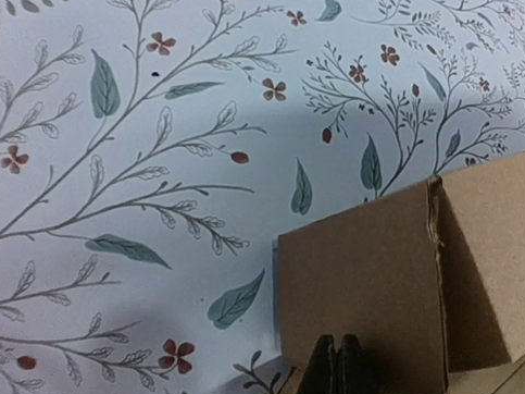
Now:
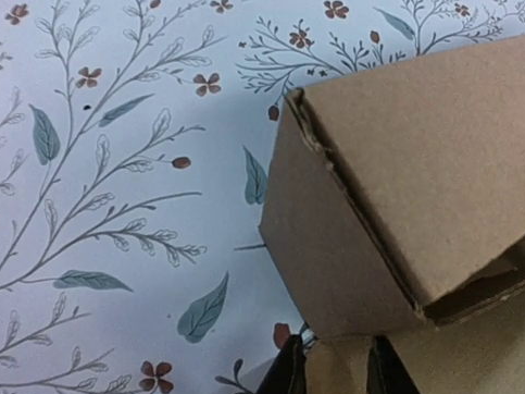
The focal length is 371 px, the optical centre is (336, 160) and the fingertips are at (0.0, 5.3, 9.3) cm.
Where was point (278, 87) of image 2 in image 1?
[334, 113]
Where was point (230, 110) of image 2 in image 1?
[291, 121]
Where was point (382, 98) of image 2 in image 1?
[488, 195]
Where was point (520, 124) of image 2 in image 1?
out of view
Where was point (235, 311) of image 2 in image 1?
[263, 306]
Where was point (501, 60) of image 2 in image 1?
out of view
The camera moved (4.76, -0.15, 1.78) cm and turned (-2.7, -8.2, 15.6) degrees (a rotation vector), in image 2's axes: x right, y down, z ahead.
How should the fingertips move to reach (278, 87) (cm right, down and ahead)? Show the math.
Same point in image 1: (334, 113)
Lens distortion: small
Without the rotation = (334, 113) rotated by (2.7, 8.2, -15.6) degrees = (372, 90)
Disparity in x = 372 - 278 = 94 px
Pixels from centre = 372 - 336 = 36 px
Depth = (focal length · move right - pixels from centre · move ahead) / disparity = (371 · 4.76 - 36 · 1.78) / 94 = (1765.96 - 64.08) / 94 = 1701.88 / 94 = 18.1 cm
Right of the camera = (x - centre x) · depth / focal length = (278 - 336) · 18.1 / 371 = -2.8 cm
Down from the camera = (y - centre y) · depth / focal length = (87 - 160) · 18.1 / 371 = -3.6 cm
From the fingertips = (right, down, depth) - fingertips = (-2.8, -3.6, 18.1) - (0.0, 5.3, 9.3) = (-2.8, -8.9, 8.8) cm
Between the fingers? no
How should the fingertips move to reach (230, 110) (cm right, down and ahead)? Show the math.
Same point in image 1: (291, 121)
Lens distortion: small
Without the rotation = (291, 121) rotated by (2.7, 8.2, -15.6) degrees = (332, 110)
Disparity in x = 332 - 230 = 102 px
Pixels from centre = 332 - 336 = -4 px
Depth = (focal length · move right - pixels from centre · move ahead) / disparity = (371 · 4.76 - (-4) · 1.78) / 102 = (1765.96 - (-7.12)) / 102 = 1773.08 / 102 = 17.4 cm
Right of the camera ≈ -5.2 cm
Down from the camera ≈ -2.4 cm
From the fingertips = (right, down, depth) - fingertips = (-5.2, -2.4, 17.4) - (0.0, 5.3, 9.3) = (-5.2, -7.7, 8.1) cm
Between the fingers? no
